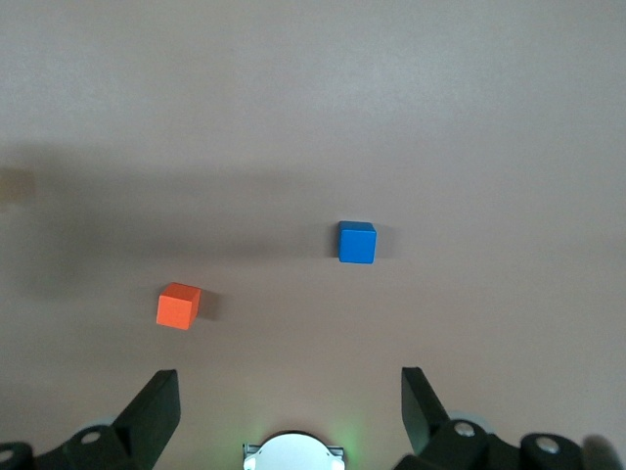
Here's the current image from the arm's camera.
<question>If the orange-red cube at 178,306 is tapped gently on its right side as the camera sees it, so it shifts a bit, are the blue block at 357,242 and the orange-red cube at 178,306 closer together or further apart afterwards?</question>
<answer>further apart</answer>
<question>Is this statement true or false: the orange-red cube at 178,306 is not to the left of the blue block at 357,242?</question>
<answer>false</answer>
